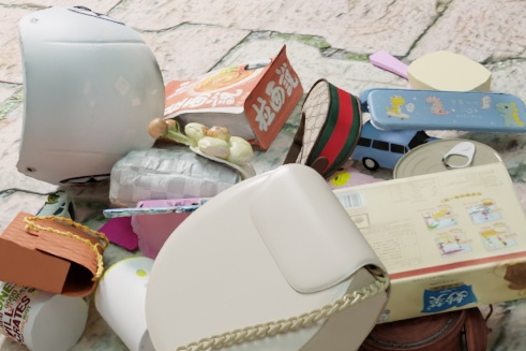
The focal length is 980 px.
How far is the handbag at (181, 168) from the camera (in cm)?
119.0
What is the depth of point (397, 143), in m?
1.22
